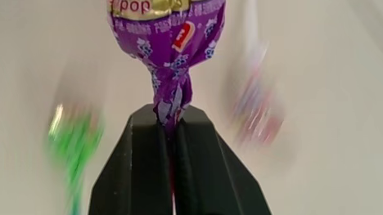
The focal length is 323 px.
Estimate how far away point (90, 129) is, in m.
0.170
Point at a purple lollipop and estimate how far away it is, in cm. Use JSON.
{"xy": [166, 7], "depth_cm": 7.1}
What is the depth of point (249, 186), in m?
0.066
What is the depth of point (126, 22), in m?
0.074
